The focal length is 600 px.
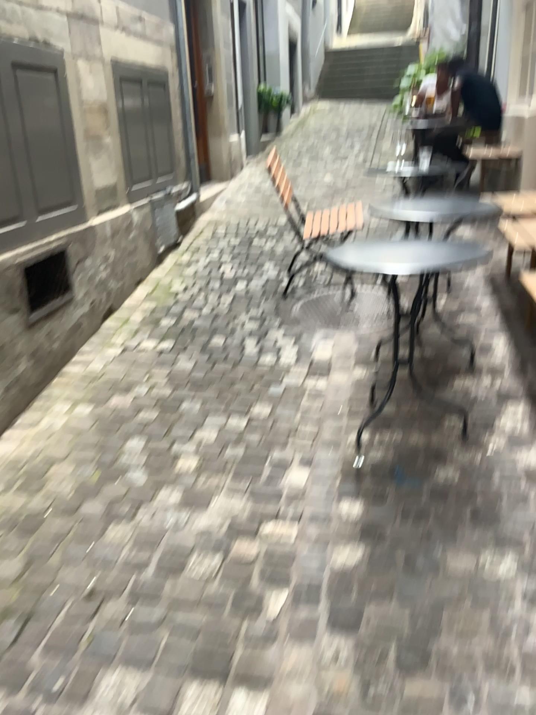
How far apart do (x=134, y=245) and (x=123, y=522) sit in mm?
2437

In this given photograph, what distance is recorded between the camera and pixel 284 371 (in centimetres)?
309

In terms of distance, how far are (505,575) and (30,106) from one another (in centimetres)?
269

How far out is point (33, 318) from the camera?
2.77 metres

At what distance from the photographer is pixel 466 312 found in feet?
11.6

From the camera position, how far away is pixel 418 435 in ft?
8.16

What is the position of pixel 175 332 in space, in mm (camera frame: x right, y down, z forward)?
(-533, -101, 3508)

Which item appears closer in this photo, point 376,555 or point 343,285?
point 376,555

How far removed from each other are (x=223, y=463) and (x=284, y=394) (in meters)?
0.61

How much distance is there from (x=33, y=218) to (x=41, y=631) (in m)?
1.84

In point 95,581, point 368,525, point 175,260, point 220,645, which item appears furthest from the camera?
point 175,260

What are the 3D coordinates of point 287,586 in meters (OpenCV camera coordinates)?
(0.06, 0.73, 1.84)

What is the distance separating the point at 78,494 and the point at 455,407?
5.29ft

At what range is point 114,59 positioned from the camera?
12.0 feet

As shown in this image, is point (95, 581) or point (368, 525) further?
point (368, 525)

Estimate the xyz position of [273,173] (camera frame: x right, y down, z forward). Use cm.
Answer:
(4, -109, 369)

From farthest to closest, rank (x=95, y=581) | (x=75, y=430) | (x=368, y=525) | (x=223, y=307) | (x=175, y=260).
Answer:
(x=175, y=260) → (x=223, y=307) → (x=75, y=430) → (x=368, y=525) → (x=95, y=581)

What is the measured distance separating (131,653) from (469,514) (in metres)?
1.16

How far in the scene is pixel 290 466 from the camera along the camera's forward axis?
238 cm

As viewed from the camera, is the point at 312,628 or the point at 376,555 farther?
the point at 376,555

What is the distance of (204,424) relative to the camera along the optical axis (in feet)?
8.69

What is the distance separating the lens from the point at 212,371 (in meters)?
3.09

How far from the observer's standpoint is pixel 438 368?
9.81ft
